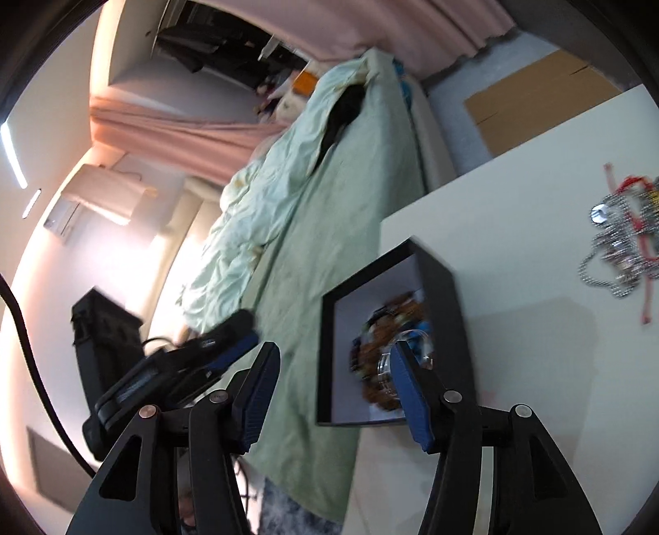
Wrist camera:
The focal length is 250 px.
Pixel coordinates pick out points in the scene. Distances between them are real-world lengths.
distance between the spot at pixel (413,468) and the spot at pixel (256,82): 2.41 meters
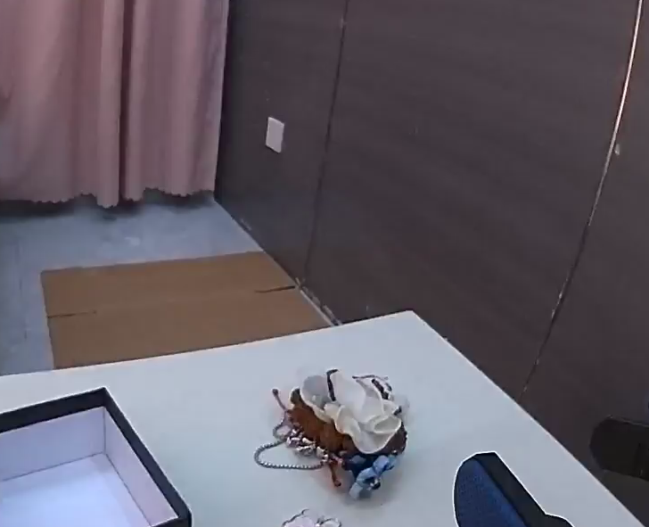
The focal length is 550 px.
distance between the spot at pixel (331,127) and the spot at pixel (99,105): 0.75 meters
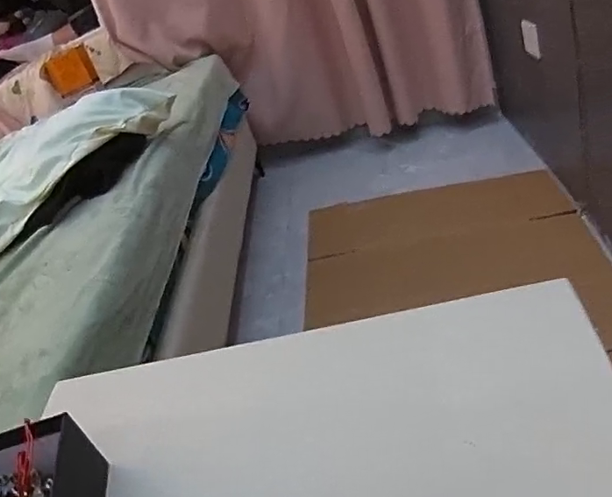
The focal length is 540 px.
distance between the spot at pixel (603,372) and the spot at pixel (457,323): 0.11 meters
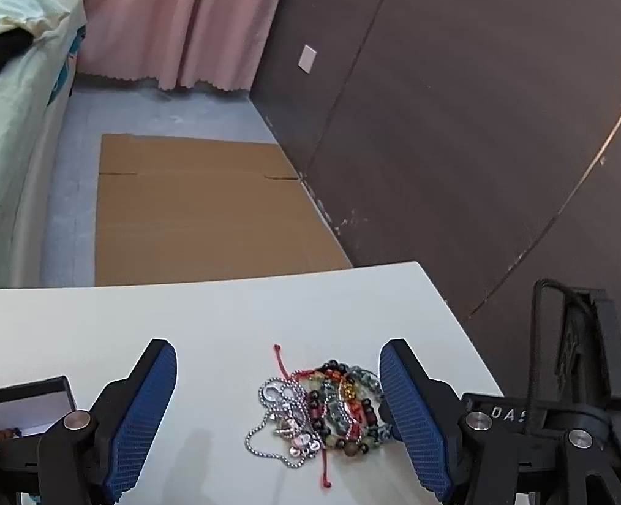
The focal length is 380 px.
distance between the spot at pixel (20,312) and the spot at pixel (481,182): 0.77 meters
